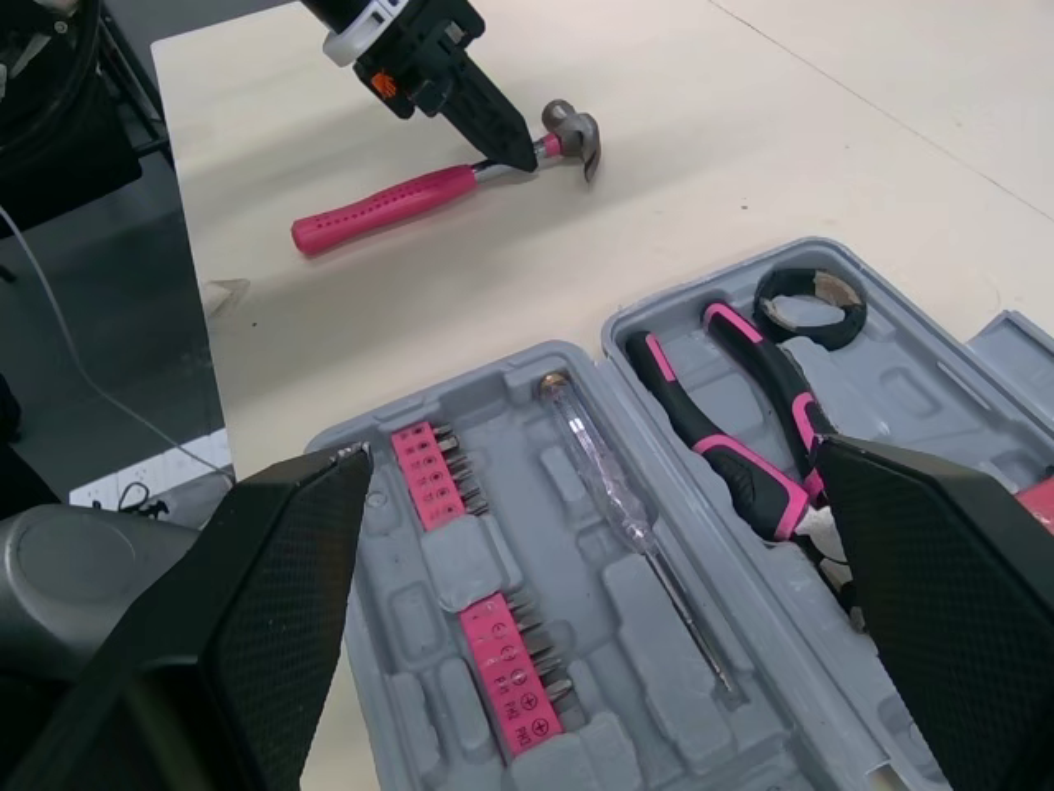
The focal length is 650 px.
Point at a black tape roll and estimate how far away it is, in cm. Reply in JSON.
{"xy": [820, 284], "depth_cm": 28.4}
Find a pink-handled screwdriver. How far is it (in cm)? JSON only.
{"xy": [572, 135], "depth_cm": 36.9}
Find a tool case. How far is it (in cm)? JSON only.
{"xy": [820, 720], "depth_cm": 18.2}
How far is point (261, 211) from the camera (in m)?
0.39
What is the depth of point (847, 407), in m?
0.24
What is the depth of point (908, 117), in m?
0.37
